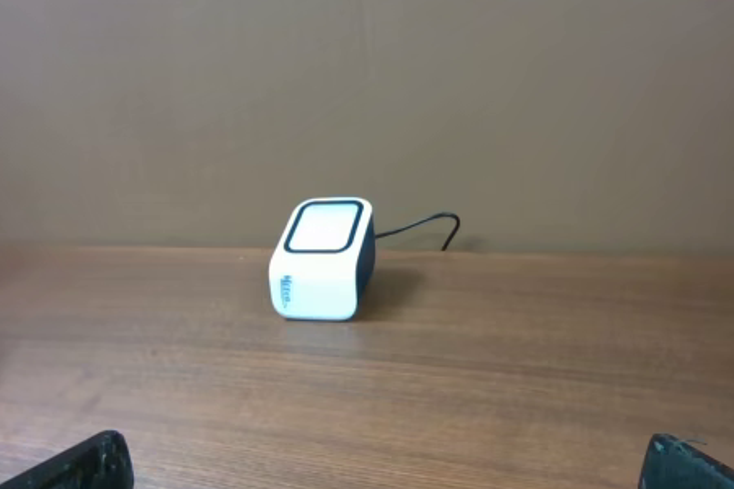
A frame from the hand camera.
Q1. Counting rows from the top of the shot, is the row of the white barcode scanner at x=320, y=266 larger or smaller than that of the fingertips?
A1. Smaller

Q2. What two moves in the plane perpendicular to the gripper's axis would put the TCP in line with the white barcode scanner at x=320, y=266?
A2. 0.065 m to the left, then 0.140 m down

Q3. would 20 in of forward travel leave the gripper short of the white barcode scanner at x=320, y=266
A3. Nope

